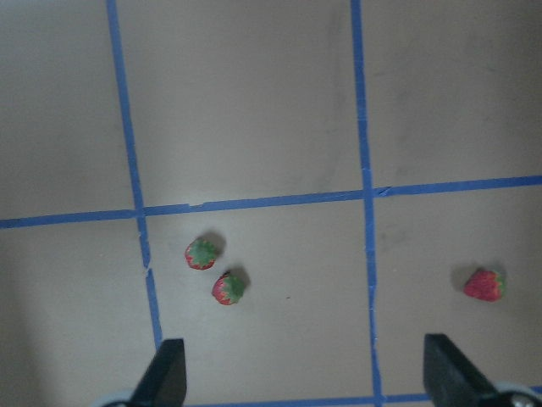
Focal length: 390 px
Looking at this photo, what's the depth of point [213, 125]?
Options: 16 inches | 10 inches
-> 16 inches
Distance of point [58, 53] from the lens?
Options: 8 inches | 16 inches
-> 16 inches
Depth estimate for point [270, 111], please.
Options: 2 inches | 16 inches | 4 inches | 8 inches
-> 16 inches
